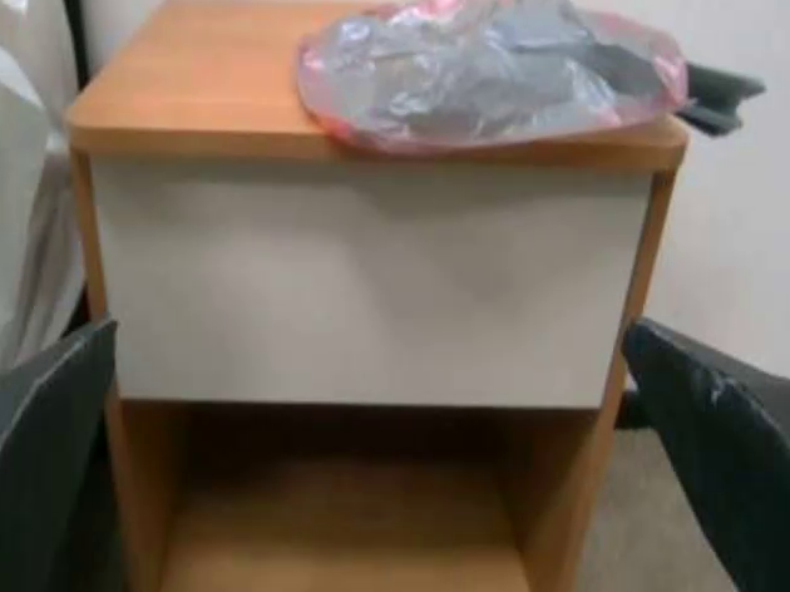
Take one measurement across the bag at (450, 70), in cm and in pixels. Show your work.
True size ≈ 23.5 cm
Edges: (298, 86), (677, 48)
Size in the image = √((677 - 298)² + (86 - 48)²) = 381 px
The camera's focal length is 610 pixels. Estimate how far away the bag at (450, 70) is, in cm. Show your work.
Depth = focal length × true size / size in the image = 610 × 23.5 / 381 = 37.6 cm
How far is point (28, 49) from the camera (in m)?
0.458
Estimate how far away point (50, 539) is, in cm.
9.8
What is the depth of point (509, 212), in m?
0.397
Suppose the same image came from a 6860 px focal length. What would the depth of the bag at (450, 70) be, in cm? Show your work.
Depth = focal length × true size / size in the image = 6860 × 23.5 / 381 = 423.1 cm
